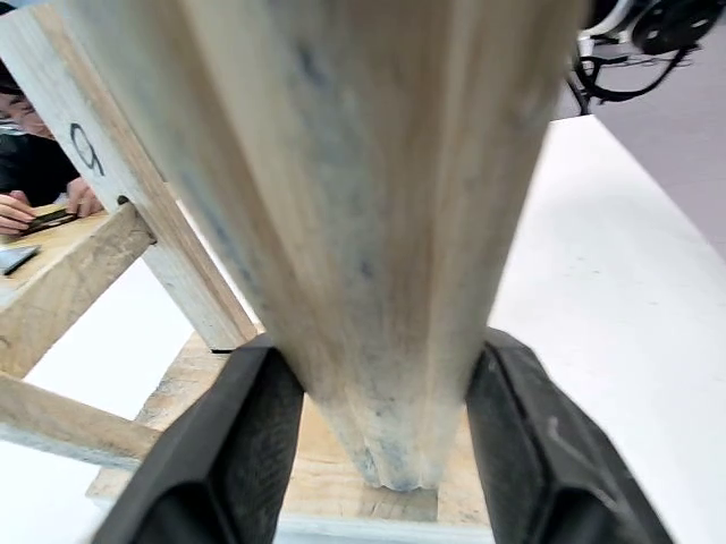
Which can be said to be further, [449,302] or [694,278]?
[694,278]

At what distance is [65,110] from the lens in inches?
4.93

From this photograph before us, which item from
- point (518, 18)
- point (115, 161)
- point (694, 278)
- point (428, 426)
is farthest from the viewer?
point (694, 278)

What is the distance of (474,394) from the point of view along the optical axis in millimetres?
79

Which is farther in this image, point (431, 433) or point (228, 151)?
point (431, 433)

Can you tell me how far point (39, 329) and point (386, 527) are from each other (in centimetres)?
15.5

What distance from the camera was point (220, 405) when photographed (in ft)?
0.20

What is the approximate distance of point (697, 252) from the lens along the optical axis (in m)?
0.27

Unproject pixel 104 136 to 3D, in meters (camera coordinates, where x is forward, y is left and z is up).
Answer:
(0.130, 0.101, 0.061)

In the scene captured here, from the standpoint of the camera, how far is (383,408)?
0.09m

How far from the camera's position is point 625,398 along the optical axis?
0.19 meters

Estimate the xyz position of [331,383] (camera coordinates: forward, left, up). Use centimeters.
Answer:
(8.2, 1.0, -2.1)

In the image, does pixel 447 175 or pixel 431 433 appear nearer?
pixel 447 175

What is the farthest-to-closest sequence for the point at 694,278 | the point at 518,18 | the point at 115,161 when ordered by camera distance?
the point at 694,278, the point at 115,161, the point at 518,18

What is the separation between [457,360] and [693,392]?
201 mm

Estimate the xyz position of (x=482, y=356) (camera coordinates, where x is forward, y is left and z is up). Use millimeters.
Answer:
(74, -24, -13)

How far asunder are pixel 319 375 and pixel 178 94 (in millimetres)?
59

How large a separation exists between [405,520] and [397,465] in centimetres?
4.6

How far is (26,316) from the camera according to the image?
0.11 metres

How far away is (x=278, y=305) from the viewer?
2.48 inches

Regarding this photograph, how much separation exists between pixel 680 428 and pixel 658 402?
0.051ft

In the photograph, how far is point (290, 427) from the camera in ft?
0.26

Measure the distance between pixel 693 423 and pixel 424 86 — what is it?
0.758 feet
